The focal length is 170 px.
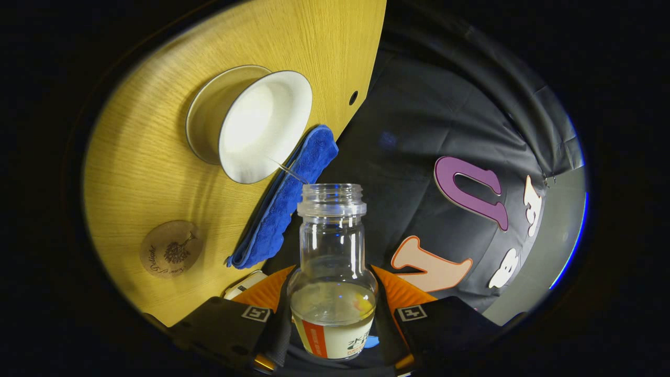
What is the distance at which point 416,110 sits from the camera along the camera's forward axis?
434 millimetres

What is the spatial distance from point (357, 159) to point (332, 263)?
478 millimetres

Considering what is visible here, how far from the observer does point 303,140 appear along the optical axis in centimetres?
30.6

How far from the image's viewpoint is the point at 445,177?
0.44 meters

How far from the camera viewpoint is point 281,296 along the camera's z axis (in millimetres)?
80

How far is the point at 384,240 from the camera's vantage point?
1.554ft

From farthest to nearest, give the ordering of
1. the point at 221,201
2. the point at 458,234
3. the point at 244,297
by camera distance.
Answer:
the point at 458,234 → the point at 221,201 → the point at 244,297

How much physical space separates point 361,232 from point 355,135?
495mm

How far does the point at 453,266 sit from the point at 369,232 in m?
0.33

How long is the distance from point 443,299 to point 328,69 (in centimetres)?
38.1

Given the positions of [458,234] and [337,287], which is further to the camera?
[458,234]

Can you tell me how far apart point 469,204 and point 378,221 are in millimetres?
281

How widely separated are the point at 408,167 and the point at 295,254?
482 mm

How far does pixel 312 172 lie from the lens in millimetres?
405

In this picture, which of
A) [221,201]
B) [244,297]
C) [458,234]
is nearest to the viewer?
[244,297]

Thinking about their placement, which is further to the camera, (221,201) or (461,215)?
(461,215)

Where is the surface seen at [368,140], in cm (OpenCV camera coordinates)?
(10.7, -19.3, 51.1)

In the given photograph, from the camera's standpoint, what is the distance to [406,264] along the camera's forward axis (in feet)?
1.42

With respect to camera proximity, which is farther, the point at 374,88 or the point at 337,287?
the point at 374,88

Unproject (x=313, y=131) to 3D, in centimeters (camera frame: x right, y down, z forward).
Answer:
(-4.4, -14.0, 31.5)

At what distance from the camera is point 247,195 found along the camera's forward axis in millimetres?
270

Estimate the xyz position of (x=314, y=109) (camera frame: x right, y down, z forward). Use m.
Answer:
(-0.040, -0.180, 0.280)

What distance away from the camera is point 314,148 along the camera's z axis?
0.35 metres
